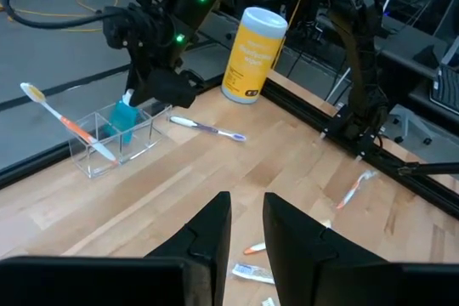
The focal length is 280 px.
(1) Tell me: right or left, which direction moves the gripper away from the orange toothbrush seen at (61, 120)?
A. left B. right
Solution: B
(2) Sideways direction to move the gripper toward the toothbrushing station seen at (120, 138)?
A. left B. right
Solution: A
